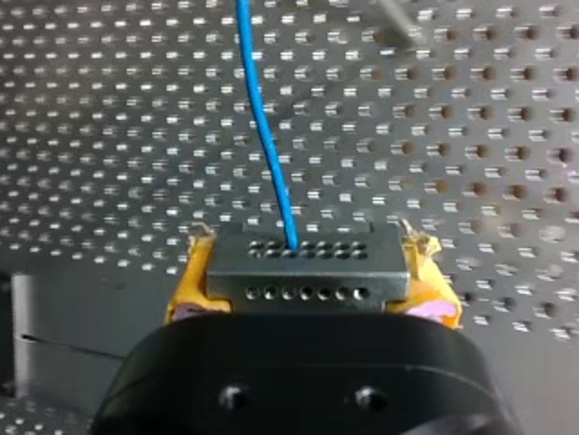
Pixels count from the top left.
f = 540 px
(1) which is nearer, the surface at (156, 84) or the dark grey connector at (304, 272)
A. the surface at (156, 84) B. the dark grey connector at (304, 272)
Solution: B
